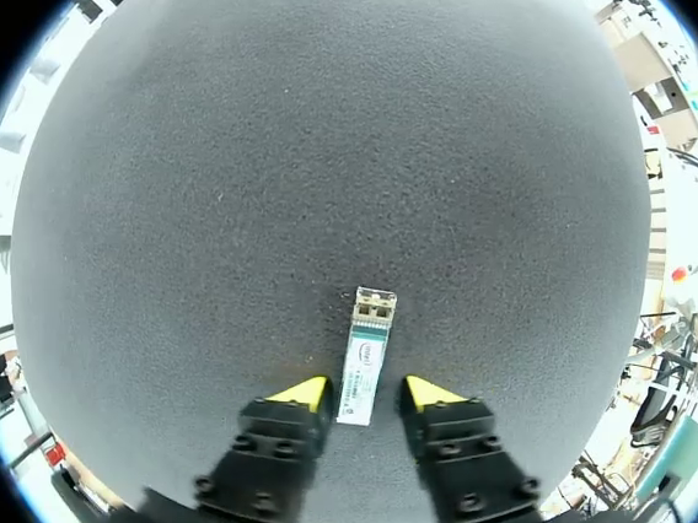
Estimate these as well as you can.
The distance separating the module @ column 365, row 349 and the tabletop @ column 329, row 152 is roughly 7.5 cm.
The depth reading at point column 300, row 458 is 5.7 cm.
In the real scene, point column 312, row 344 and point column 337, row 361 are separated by 1.2 cm, point to point.
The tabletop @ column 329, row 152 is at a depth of 9.5 cm.
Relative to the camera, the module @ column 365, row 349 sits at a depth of 8.6 cm.
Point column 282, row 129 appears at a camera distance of 9.4 cm.
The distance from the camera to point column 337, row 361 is 9.5 cm.
